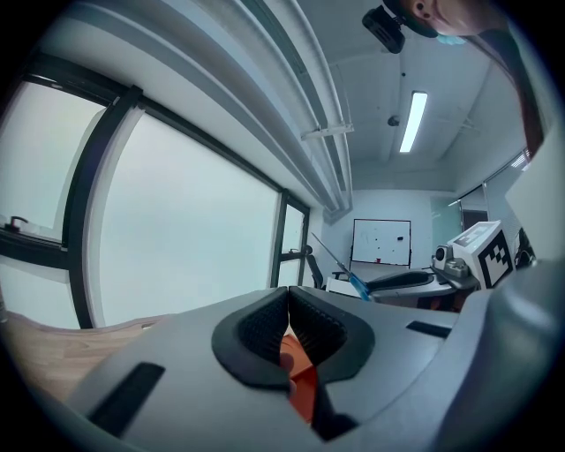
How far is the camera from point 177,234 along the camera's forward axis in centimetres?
68.6

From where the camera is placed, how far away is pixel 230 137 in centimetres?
77.1

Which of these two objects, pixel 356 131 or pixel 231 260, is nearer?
pixel 231 260

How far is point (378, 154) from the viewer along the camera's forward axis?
244.3 cm

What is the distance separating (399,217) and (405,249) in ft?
2.392

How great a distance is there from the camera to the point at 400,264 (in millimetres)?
2013

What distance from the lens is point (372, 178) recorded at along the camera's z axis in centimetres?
274.5

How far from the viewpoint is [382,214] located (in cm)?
253.6

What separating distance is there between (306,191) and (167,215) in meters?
1.435

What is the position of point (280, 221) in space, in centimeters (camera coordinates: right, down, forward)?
(-4.6, -4.1, 158.6)

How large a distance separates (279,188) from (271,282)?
3.705ft

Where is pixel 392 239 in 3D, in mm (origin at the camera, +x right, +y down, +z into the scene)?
(2101, 295, 2163)

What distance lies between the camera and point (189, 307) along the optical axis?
72.9 cm

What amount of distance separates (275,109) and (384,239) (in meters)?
2.731

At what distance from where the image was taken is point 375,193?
2671mm

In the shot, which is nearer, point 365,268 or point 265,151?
point 265,151

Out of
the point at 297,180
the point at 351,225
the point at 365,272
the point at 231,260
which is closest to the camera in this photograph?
the point at 231,260
